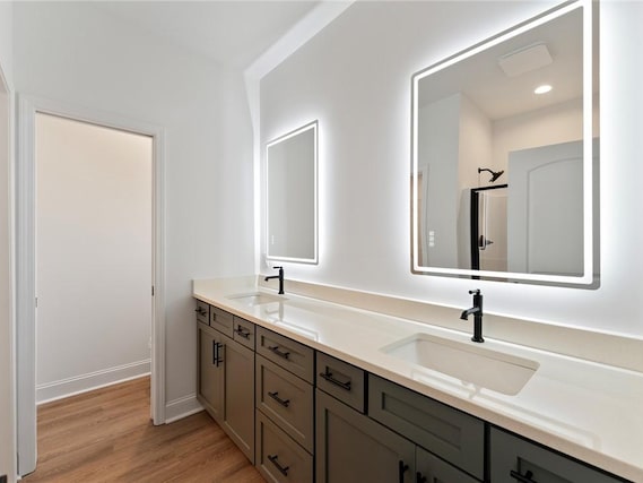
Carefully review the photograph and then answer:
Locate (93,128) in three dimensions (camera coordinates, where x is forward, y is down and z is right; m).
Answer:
(2.83, -1.01, -2.04)

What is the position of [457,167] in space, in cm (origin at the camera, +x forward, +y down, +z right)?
(141, -34, 64)

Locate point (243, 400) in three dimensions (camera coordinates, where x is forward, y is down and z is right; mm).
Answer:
(1804, 927, -450)

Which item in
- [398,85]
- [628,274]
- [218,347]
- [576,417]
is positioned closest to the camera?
[576,417]

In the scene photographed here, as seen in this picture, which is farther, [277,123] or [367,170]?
[277,123]

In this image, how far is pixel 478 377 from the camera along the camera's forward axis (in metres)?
1.19

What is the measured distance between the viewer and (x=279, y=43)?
2343 mm

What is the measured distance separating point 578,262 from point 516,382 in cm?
48

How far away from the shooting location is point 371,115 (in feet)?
5.87

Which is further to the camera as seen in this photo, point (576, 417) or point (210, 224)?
point (210, 224)

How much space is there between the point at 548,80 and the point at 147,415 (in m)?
3.10

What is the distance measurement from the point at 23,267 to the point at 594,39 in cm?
286

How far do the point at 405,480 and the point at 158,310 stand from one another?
195cm

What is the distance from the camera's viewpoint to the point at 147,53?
226 cm

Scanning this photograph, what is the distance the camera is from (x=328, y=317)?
170cm

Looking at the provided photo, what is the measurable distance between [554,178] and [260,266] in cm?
223

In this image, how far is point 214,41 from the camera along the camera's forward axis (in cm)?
234

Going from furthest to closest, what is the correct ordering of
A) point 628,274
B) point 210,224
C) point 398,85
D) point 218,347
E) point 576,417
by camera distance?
point 210,224 → point 218,347 → point 398,85 → point 628,274 → point 576,417

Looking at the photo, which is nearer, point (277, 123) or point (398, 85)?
point (398, 85)

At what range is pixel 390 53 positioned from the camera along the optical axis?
168 cm

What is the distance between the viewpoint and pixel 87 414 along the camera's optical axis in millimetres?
2351

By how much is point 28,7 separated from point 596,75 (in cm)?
285

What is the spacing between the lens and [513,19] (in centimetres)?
123
